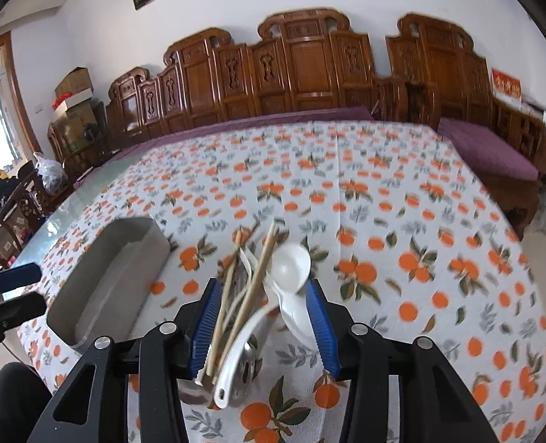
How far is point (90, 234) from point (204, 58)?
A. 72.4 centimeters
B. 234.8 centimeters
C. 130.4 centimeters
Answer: C. 130.4 centimeters
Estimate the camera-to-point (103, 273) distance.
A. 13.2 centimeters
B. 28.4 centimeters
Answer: B. 28.4 centimeters
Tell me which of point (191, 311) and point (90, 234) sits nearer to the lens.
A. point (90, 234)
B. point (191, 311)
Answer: B. point (191, 311)
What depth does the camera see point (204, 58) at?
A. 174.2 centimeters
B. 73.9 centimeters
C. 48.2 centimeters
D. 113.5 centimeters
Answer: D. 113.5 centimeters
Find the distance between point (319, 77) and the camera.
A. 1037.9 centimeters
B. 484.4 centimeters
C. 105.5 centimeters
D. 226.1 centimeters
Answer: C. 105.5 centimeters
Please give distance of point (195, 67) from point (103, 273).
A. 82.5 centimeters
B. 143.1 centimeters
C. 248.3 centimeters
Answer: B. 143.1 centimeters
